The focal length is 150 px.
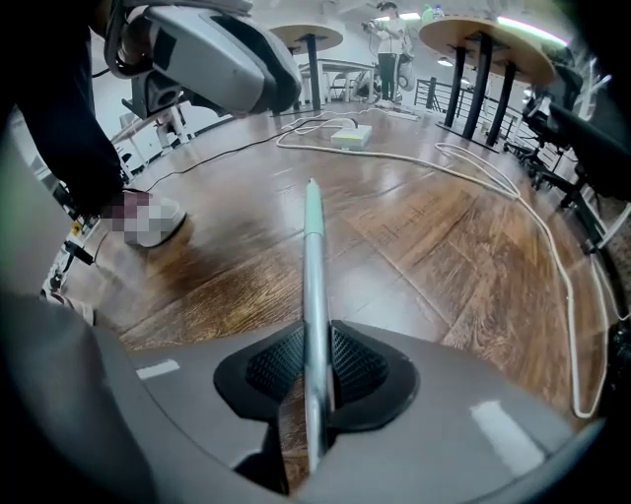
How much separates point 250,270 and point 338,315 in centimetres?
9.8

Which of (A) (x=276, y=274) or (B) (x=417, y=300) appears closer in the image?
(B) (x=417, y=300)

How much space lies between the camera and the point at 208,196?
261 mm

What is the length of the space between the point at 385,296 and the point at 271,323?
0.10 meters

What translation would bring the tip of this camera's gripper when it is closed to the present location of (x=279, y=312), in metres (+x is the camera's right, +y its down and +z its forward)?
(-0.025, 0.002, 0.013)

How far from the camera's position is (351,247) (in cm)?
15.2

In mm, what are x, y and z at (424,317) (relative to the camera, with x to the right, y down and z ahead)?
(90, 58, 102)

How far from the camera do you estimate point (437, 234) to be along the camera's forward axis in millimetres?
151

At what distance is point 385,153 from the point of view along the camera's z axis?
0.30 meters

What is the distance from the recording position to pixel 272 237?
171 mm

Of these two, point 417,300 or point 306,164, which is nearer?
point 417,300

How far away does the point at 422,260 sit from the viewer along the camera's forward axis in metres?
0.13

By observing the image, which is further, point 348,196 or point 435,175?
point 435,175

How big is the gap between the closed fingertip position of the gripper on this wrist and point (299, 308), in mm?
16

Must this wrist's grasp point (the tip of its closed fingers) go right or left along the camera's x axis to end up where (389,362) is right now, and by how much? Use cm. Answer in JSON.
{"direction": "right", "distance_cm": 4.0}

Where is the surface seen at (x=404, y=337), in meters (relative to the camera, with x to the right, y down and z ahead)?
(0.050, 0.051, 0.071)

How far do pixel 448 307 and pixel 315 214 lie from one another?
0.542 ft

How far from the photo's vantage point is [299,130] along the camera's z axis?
504mm

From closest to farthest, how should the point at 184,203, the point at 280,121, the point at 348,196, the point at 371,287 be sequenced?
the point at 371,287 < the point at 348,196 < the point at 184,203 < the point at 280,121

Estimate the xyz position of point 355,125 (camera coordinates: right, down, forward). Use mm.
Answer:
(110, -356, 348)

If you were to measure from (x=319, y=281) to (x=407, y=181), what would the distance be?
0.23m

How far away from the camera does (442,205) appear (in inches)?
7.17

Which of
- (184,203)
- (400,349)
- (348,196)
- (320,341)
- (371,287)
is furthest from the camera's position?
(184,203)

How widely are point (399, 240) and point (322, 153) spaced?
0.29 m

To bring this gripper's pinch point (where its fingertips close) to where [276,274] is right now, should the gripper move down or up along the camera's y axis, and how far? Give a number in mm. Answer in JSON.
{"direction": "up", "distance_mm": 28}

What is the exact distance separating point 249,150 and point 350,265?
1.661ft

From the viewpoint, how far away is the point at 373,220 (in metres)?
0.17
